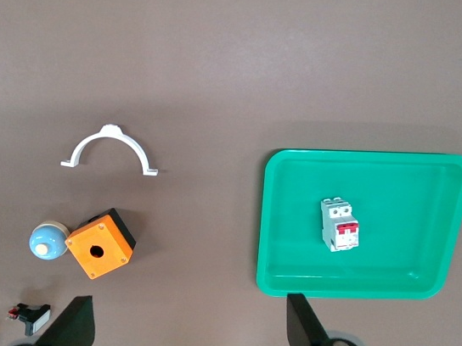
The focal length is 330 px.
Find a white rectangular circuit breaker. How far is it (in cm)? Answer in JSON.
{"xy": [340, 226], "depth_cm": 49.8}
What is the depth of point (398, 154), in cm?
51.1
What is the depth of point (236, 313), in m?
0.616
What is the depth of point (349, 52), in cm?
48.6
